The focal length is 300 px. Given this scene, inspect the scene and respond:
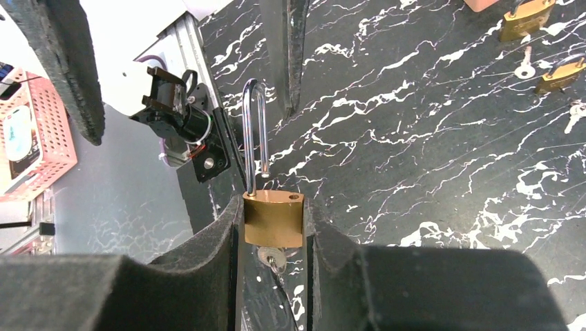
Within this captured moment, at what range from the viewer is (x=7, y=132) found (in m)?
0.758

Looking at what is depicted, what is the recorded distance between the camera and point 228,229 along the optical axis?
4.02 inches

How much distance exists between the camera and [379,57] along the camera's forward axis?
44.4 cm

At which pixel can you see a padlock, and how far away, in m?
(273, 218), 0.142 m

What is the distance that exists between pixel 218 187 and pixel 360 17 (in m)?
0.363

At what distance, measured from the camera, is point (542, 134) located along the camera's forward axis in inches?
13.08

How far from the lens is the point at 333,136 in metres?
0.442

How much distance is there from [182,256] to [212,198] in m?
0.440

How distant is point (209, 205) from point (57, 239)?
0.438m

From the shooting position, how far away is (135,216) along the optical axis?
22.80 inches

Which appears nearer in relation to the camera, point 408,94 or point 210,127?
point 408,94

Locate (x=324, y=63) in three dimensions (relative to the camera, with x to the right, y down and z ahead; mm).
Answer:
(50, -170, 482)

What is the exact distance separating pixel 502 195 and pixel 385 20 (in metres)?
0.301

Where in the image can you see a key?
(272, 258)

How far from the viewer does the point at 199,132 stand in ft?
1.687

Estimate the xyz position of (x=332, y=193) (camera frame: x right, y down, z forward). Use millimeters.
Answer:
(55, 35, 420)

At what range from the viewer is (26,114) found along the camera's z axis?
752 millimetres

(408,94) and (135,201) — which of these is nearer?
(408,94)

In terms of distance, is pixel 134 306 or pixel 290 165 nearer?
pixel 134 306
